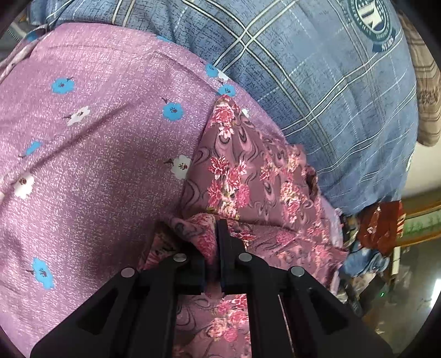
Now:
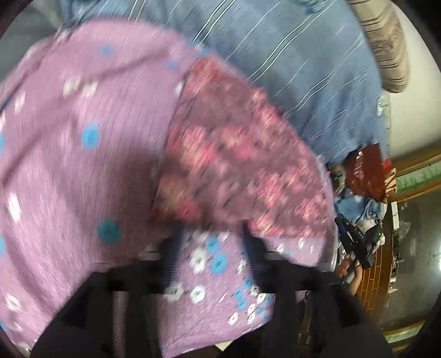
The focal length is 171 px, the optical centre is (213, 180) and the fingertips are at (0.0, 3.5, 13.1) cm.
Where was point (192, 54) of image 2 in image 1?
[211, 88]
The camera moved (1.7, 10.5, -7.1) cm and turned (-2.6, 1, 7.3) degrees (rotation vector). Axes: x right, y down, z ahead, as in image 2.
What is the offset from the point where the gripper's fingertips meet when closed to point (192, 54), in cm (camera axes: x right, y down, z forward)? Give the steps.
Same point in image 1: (211, 88)
Lens distortion: too large to triangulate
Depth by eye ~ 22.5 cm
Right of the camera ~ -3.5 cm
Down from the camera ~ -20.9 cm
Offset = (right, down, depth) - fingertips = (-3.5, -20.9, 22.5) - (0.0, 3.5, 13.1) = (-3.5, -24.4, 9.4) cm
Between the fingers? no
